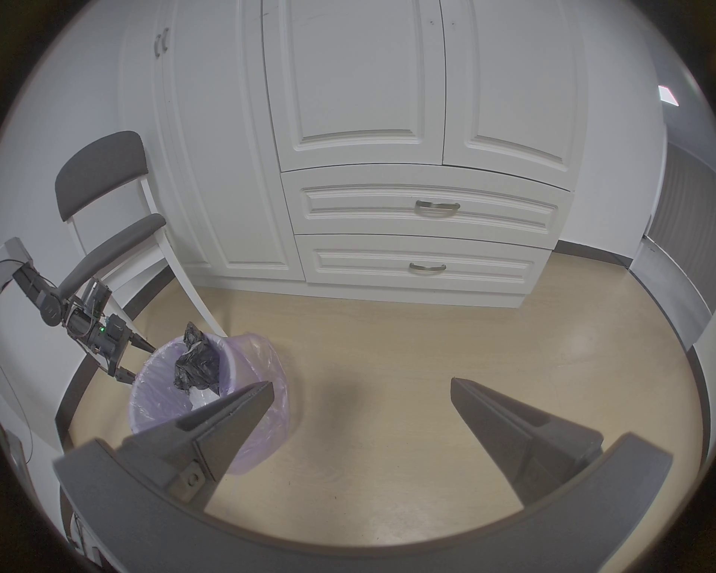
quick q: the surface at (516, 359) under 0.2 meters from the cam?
no
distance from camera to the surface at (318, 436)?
0.363 meters
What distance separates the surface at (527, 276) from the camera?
0.504 meters
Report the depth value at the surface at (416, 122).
0.329 meters
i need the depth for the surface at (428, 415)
0.384 meters
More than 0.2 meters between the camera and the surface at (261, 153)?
yes
